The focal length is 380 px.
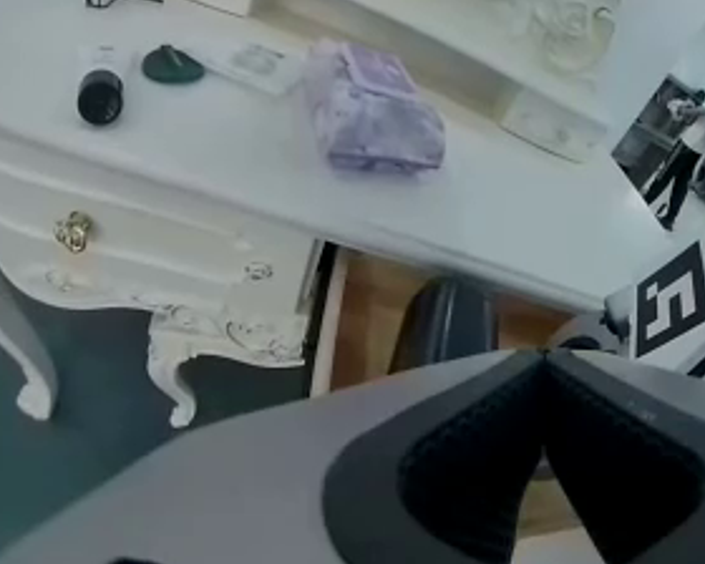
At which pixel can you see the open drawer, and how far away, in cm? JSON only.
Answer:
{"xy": [353, 313], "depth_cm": 41.3}

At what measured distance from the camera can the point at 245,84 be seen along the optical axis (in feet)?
1.18

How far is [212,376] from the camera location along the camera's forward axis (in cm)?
48.2

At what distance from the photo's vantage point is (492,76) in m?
0.51

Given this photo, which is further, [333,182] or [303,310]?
[303,310]

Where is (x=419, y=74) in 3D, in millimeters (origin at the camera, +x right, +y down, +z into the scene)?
(82, -312, 526)

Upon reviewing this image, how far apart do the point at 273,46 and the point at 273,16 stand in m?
0.11

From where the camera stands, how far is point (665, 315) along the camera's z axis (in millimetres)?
146

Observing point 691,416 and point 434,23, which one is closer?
point 691,416

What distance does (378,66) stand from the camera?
32.3cm

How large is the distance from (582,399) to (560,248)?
1.026ft

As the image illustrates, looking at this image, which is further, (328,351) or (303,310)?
(303,310)

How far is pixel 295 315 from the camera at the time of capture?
0.42 metres

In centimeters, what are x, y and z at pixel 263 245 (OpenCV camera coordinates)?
(-7.5, -2.9, 34.4)

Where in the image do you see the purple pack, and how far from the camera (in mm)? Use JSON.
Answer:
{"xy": [368, 104], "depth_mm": 286}

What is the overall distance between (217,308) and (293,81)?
239mm

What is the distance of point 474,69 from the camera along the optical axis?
51.3cm

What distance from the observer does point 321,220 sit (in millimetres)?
300

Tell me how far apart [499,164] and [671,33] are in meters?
0.48
